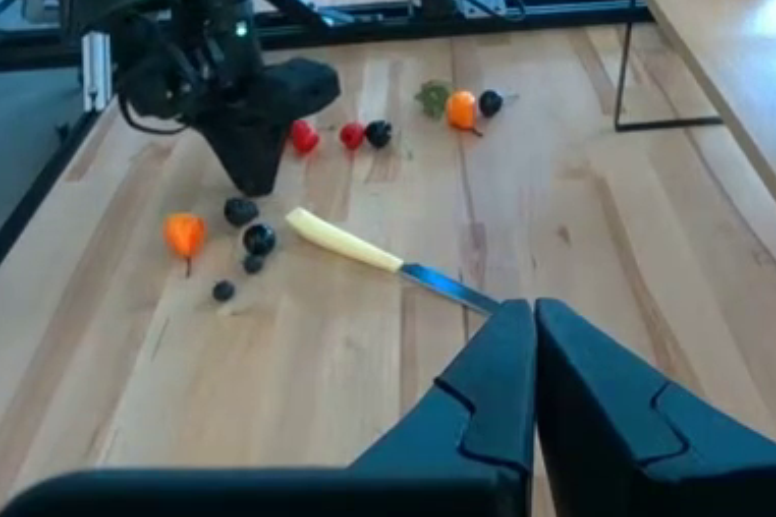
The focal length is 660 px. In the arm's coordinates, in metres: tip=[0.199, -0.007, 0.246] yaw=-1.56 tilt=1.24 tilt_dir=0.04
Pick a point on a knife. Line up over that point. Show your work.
Knife: pixel (314, 228)
Spot straight below the gripper: below the image
Offset right in the image ≈ -0.159 m
Offset up in the image ≈ 0.323 m
Image right, in the arm's axes = (cos(yaw), sin(yaw)) = (cos(-1.56), sin(-1.56)) = (0.011, -1.000)
Image up, in the arm's axes = (-sin(yaw), cos(yaw)) = (1.000, 0.011)
Move = offset right × image right + offset up × image up = -0.159 × (0.011, -1.000) + 0.323 × (1.000, 0.011) = (0.321, 0.163) m
Target = tip + move = (0.199, -0.007) + (0.321, 0.163) = (0.520, 0.156) m
Distance to move = √(0.321² + 0.163²) = 0.360 m
Lined up before the move (within 0.02 m)? 0.360 ≥ 0.02, so no
